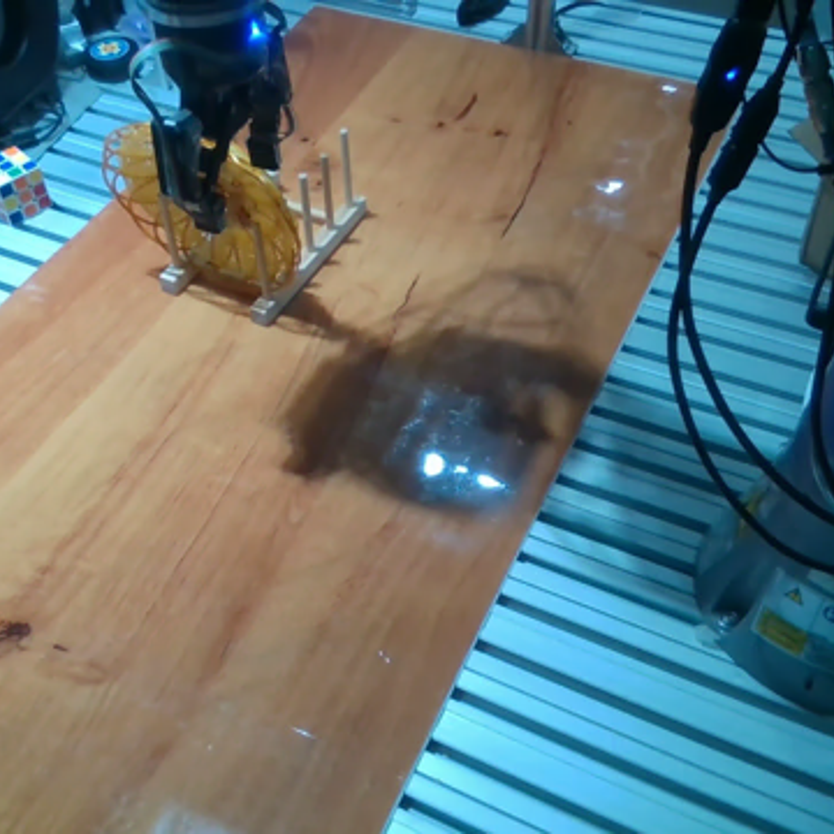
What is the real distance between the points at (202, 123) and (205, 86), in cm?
2.8
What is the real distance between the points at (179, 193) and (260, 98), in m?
0.098
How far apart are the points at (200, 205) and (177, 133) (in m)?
0.070
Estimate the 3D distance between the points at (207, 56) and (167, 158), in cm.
7.5
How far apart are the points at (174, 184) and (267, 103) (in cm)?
10.0
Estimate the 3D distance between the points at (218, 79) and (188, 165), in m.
0.061
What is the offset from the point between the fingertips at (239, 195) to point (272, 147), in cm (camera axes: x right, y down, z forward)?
2.5, -4.0, 0.7
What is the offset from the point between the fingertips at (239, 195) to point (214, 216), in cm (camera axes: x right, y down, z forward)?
-1.3, 2.5, -4.4
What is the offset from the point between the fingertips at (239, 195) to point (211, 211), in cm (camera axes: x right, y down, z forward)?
-1.5, 2.2, -4.6
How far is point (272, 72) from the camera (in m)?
0.809
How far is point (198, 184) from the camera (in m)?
0.753
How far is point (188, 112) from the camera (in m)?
0.734
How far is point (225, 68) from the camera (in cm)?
71.2
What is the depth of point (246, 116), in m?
0.785
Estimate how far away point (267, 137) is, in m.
0.835
